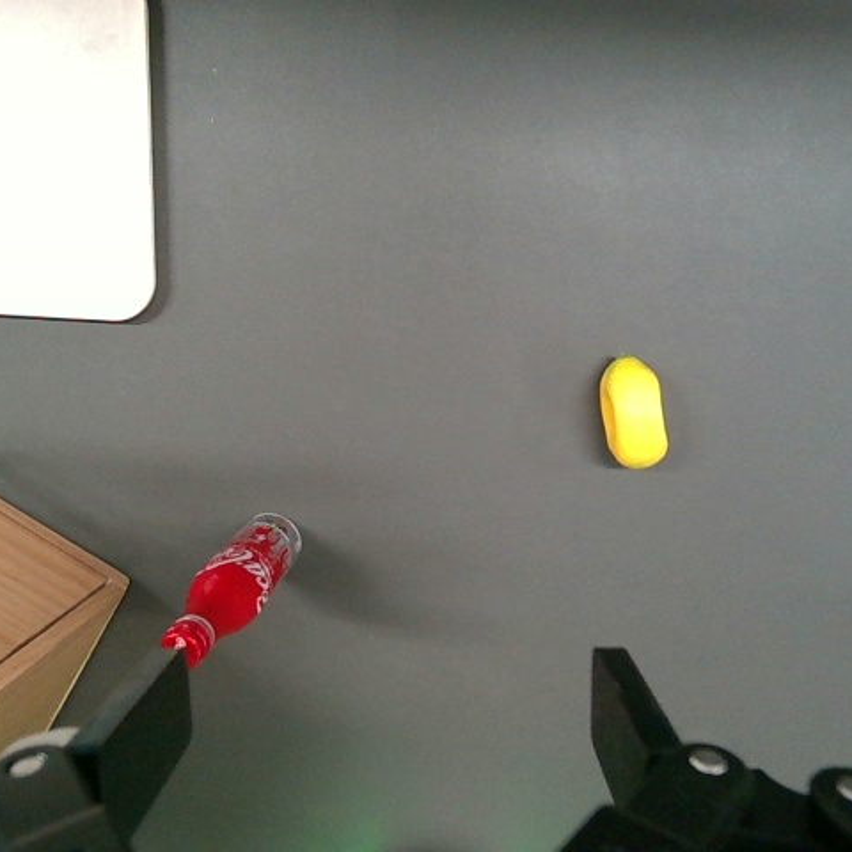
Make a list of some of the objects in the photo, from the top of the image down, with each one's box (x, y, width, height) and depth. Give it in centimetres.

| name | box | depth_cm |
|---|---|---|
| yellow toy | [600, 355, 67, 114] | 49.5 |
| red soda bottle | [162, 513, 140, 156] | 47.3 |

